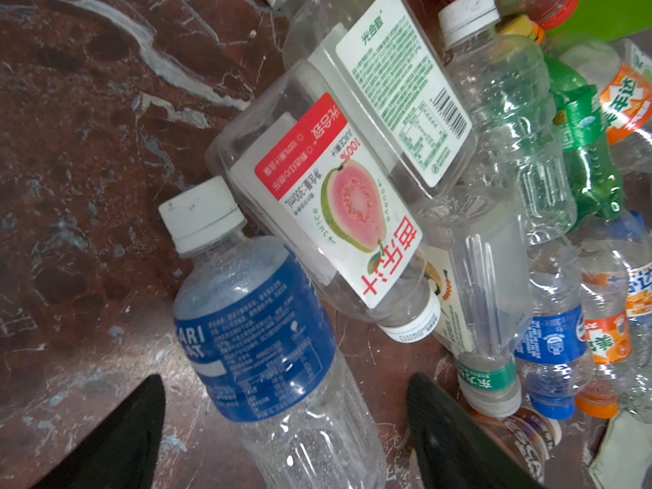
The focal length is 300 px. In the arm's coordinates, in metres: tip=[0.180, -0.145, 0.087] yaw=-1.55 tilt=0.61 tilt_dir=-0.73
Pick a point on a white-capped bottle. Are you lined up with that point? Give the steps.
White-capped bottle: pixel (256, 337)
Where the gripper would land if it went straight down: (259, 363)
Error right in the image ≈ -0.001 m
Error up in the image ≈ 0.009 m
Image right, in the arm's axes = (cos(yaw), sin(yaw)) = (cos(-1.55), sin(-1.55)) = (0.021, -1.000)
Image up, in the arm's axes = (-sin(yaw), cos(yaw)) = (1.000, 0.021)
Move = error right * image right + error up * image up = -0.001 * (0.021, -1.000) + 0.009 * (1.000, 0.021) = (0.009, 0.001) m
Goal = tip + move = (0.180, -0.145) + (0.009, 0.001) = (0.189, -0.144) m
Distance to move = sqrt(0.009^2 + 0.001^2) = 0.009 m
Lined up (within 0.02 m)? 0.009 < 0.02, so yes
